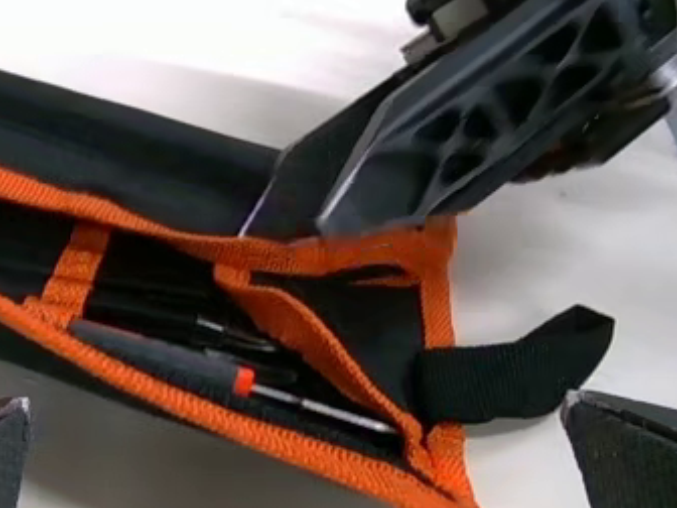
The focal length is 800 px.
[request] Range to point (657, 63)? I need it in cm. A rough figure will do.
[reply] 19 cm.
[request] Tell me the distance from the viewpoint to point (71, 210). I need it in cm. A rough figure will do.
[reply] Close to 19 cm.
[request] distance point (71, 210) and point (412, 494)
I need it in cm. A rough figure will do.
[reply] roughly 11 cm
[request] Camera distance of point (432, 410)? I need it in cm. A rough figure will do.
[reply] About 18 cm.
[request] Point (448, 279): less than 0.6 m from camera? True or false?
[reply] True.
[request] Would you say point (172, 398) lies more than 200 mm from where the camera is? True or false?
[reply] False.
